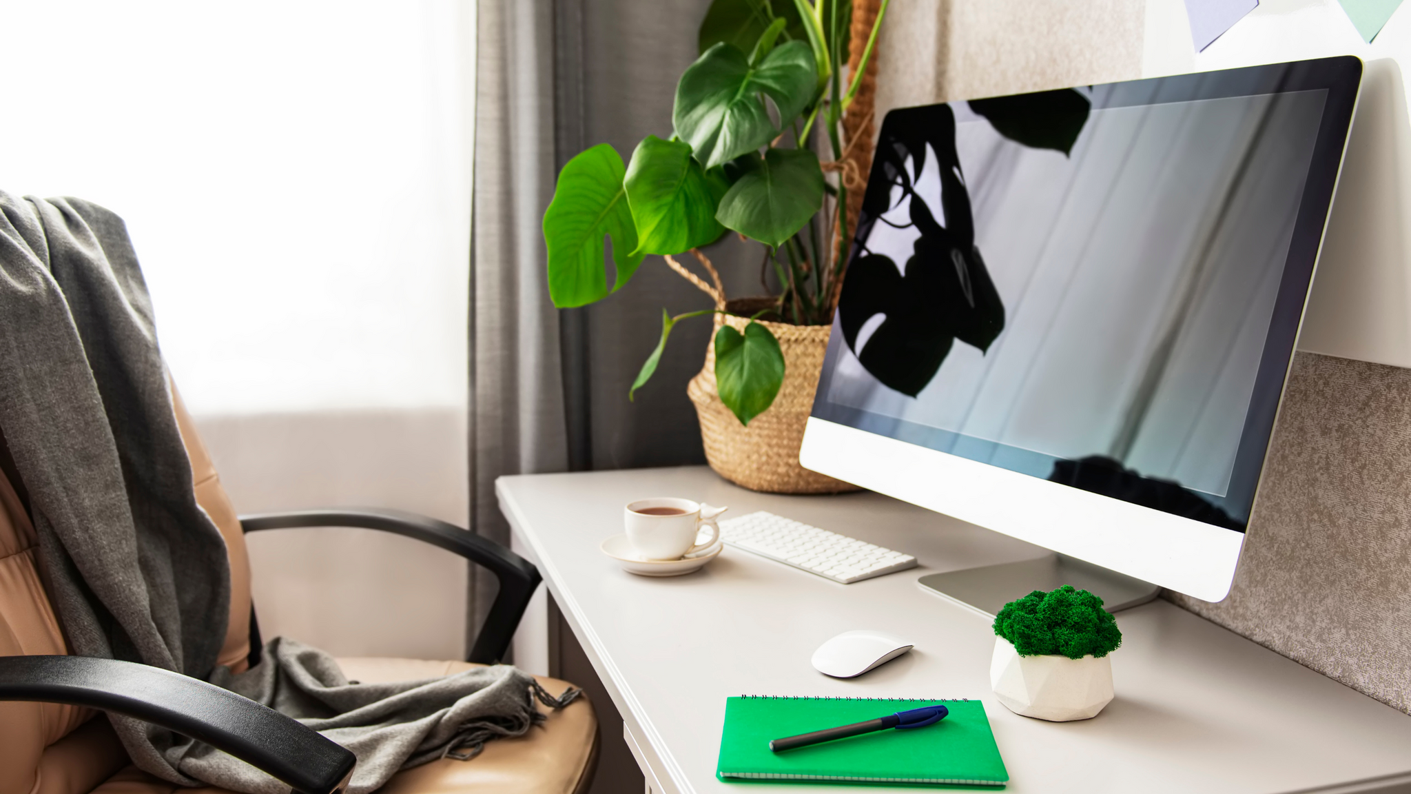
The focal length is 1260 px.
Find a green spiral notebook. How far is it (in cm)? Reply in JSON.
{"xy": [865, 752], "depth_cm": 92.7}
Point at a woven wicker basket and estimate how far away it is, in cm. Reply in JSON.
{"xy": [771, 427], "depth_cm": 162.5}
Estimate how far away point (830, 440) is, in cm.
139.4
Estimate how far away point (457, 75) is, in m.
1.82
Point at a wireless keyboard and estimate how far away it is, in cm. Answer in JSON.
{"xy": [811, 548], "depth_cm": 137.6}
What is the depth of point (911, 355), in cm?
132.6
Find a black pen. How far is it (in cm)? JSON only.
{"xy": [864, 728], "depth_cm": 94.4}
